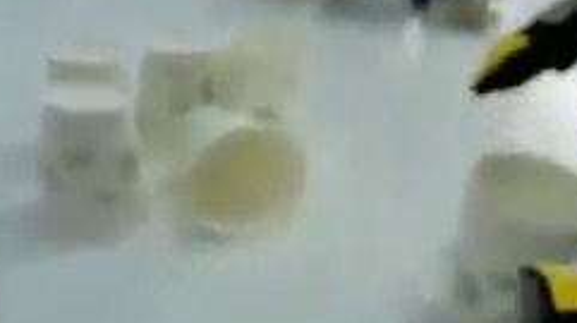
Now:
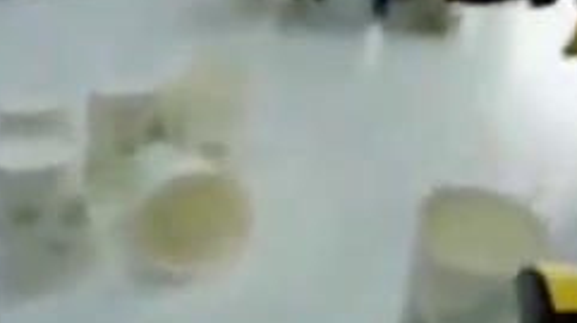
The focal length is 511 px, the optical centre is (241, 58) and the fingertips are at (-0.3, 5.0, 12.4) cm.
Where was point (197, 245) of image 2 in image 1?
[244, 206]
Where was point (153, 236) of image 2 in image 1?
[201, 195]
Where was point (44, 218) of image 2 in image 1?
[98, 164]
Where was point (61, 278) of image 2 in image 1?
[107, 229]
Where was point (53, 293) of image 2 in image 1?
[99, 244]
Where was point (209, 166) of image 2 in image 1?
[264, 127]
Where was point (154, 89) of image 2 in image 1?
[208, 50]
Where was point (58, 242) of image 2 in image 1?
[108, 193]
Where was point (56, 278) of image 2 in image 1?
[102, 229]
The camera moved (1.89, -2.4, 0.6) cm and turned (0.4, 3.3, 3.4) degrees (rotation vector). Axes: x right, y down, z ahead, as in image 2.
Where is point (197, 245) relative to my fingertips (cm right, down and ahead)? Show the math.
Match in image 1: (244, 206)
Lens distortion: too large to triangulate
Depth ≈ 30.4 cm
Right of the camera ≈ -2.8 cm
Down from the camera ≈ 11.7 cm
From the fingertips = (right, down, depth) − fingertips = (-2.8, 11.7, 30.4) − (-0.3, 5.0, 12.4) = (-2.5, 6.7, 18.0) cm
If I closed now, would that point be between the fingertips? no
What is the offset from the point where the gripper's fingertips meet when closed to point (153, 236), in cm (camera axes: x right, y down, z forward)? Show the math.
Match in image 1: (201, 195)
Lens distortion: too large to triangulate
Depth ≈ 28.9 cm
Right of the camera ≈ -5.3 cm
Down from the camera ≈ 10.6 cm
From the fingertips = (right, down, depth) − fingertips = (-5.3, 10.6, 28.9) − (-0.3, 5.0, 12.4) = (-5.0, 5.6, 16.5) cm
If I closed now, would that point be between the fingertips? no
